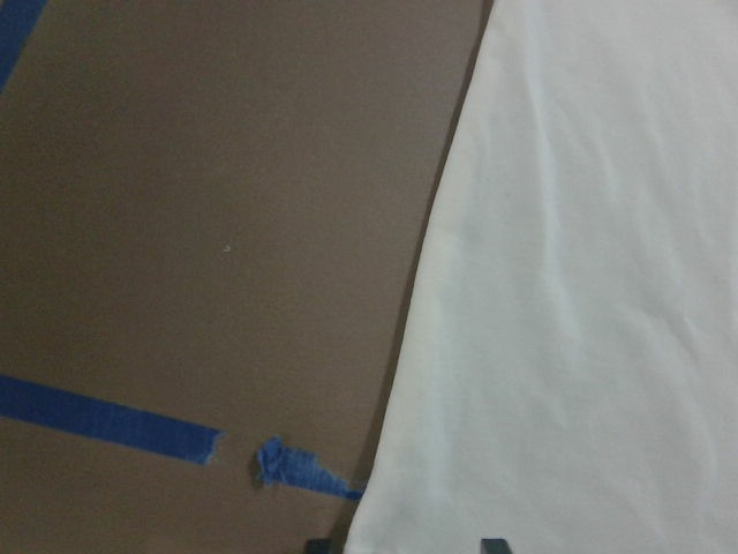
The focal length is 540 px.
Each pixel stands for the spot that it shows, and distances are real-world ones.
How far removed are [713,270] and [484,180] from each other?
101 millimetres

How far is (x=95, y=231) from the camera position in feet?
0.50

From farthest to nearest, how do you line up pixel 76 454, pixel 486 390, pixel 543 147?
pixel 543 147 → pixel 486 390 → pixel 76 454

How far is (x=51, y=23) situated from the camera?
6.24 inches

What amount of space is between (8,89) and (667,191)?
0.750 ft

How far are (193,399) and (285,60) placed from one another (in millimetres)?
111

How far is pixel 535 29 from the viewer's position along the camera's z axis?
0.20 metres

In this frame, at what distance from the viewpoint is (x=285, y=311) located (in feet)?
0.54

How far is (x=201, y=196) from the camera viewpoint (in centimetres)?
16.2

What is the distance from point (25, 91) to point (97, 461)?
0.11 m

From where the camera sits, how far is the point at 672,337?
0.653 ft

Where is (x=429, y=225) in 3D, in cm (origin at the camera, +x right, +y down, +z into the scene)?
(2.0, -1.8, 18.1)

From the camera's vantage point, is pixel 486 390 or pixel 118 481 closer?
pixel 118 481

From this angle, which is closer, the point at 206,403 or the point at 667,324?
the point at 206,403

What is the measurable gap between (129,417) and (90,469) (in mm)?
16

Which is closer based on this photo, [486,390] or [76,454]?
[76,454]

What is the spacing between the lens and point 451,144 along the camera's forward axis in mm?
188

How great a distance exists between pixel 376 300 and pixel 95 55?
11.3 centimetres

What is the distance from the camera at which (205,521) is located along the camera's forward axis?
0.489 feet

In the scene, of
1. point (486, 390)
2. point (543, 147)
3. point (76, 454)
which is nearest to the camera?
point (76, 454)

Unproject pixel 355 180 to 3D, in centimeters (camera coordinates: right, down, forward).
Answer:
(-0.5, -3.3, 17.7)

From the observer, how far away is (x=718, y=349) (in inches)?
8.03

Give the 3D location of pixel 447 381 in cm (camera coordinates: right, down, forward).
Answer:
(2.5, 3.3, 17.4)
